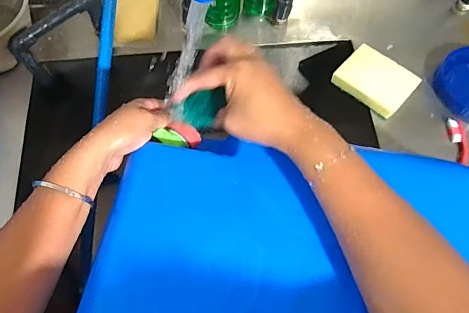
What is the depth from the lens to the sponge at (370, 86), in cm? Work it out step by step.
Opposite edges: (346, 59), (405, 101)
Real span parallel to the image plane ≈ 10.9 cm
Span in the image = sqrt((405 - 346)^2 + (101 - 59)^2) = 72 px
Focal length ≈ 400 px
Distance = focal length * real span / span in the image = 400 * 10.9 / 72 = 60.6 cm
